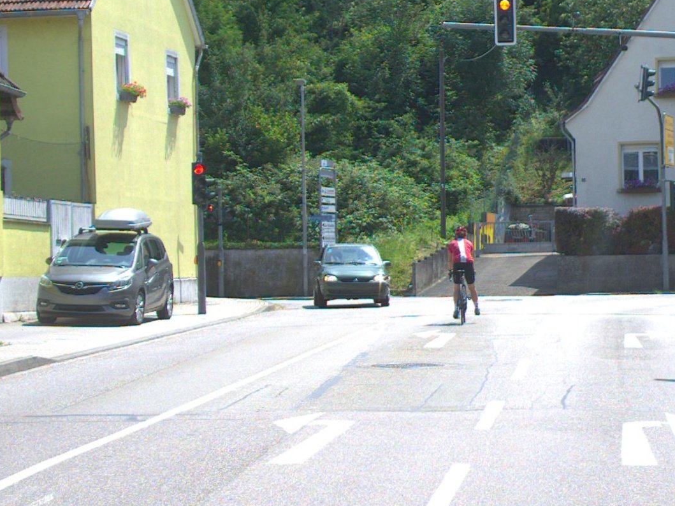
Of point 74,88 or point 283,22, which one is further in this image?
point 283,22

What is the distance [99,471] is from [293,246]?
2034 inches

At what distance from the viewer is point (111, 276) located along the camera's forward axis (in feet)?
126

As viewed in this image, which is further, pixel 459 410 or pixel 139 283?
pixel 139 283

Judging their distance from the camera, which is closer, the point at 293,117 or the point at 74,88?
the point at 74,88

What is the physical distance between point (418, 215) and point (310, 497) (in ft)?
205

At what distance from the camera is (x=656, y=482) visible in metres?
13.8

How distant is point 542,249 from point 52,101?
34.1 meters

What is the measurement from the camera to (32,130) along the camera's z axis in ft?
148

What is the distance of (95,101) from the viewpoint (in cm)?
4483

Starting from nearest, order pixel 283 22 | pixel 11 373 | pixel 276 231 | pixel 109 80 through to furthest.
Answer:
pixel 11 373 < pixel 109 80 < pixel 276 231 < pixel 283 22

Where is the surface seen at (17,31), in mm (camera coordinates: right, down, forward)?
(-6583, -4530, 45331)

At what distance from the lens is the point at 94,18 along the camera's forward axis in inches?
1764

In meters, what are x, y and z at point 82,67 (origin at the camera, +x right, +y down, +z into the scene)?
(-5.21, -3.77, 44.91)

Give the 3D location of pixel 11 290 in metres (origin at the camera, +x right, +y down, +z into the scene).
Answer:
(-5.69, 0.65, 38.41)

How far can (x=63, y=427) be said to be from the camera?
18.7 meters

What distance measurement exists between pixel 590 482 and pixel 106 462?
3585 mm

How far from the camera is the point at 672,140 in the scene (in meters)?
68.8

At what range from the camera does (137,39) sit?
46503 mm

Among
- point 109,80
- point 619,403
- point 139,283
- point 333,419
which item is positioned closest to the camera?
point 333,419

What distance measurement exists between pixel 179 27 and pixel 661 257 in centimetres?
1983

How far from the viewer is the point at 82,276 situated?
38.7 metres

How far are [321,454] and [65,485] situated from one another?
2310 millimetres
